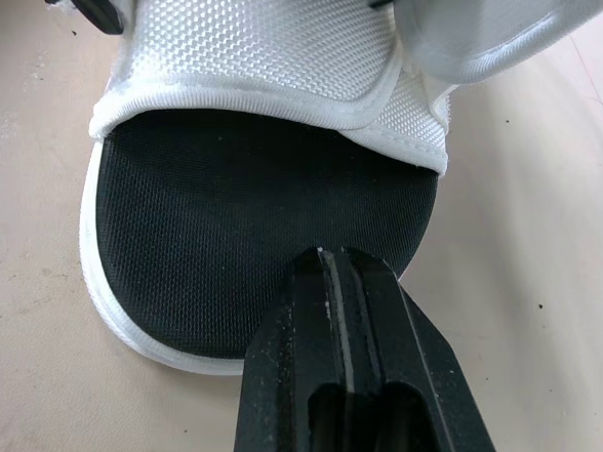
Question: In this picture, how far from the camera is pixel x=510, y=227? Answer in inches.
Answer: Estimated at 6.8 inches.

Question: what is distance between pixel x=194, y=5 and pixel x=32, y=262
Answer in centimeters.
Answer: Close to 7.5 centimeters.

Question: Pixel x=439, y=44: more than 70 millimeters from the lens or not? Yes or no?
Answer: Yes

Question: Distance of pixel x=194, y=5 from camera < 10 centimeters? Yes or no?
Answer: Yes

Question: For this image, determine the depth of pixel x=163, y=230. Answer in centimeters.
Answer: Approximately 8.7 centimeters.

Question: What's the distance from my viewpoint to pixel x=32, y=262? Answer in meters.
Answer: Roughly 0.101 meters.

